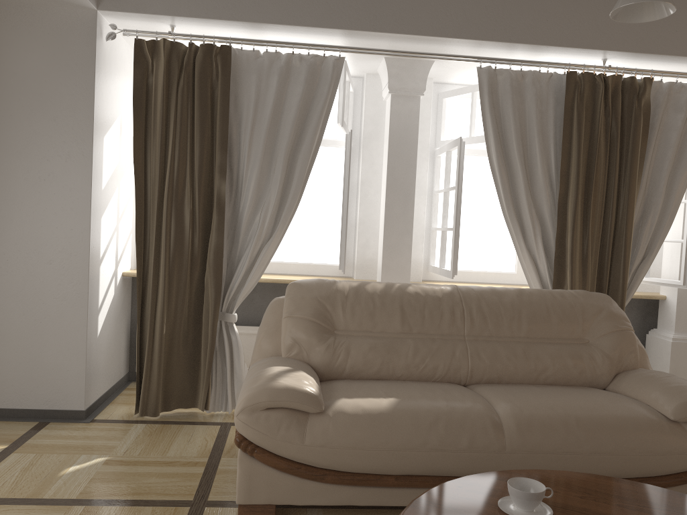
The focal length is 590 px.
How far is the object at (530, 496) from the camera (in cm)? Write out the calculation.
Opposite edges: (508, 493), (553, 493)
Physical span ~ 12.6 cm
Span in the image = 553 - 508 = 45 px
Distance = focal length * physical span / span in the image = 590 * 12.6 / 45 = 165.2 cm
